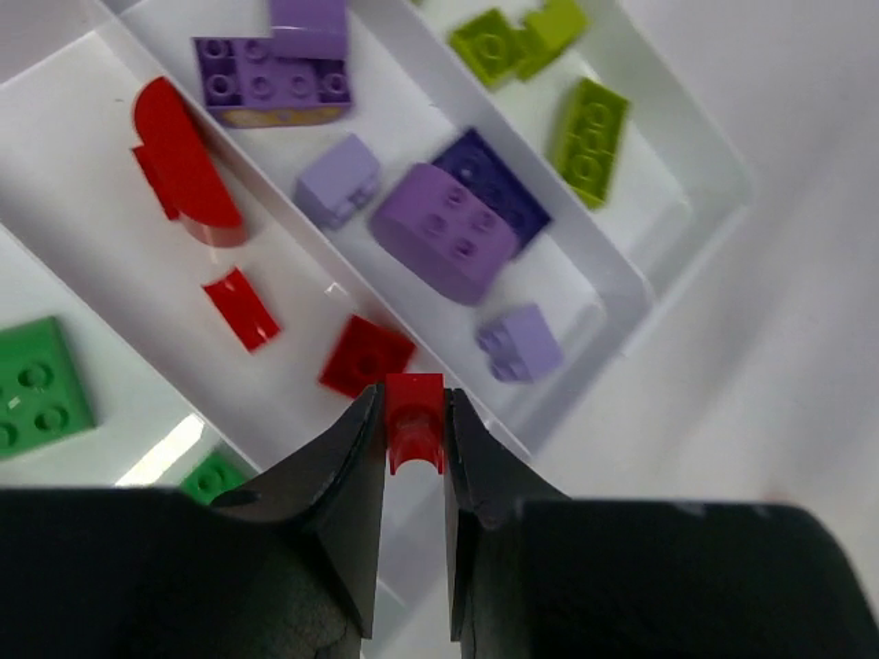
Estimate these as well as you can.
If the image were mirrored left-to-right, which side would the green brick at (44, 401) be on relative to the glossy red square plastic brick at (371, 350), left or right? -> Right
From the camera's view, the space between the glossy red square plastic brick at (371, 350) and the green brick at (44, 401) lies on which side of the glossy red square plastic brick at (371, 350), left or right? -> Left
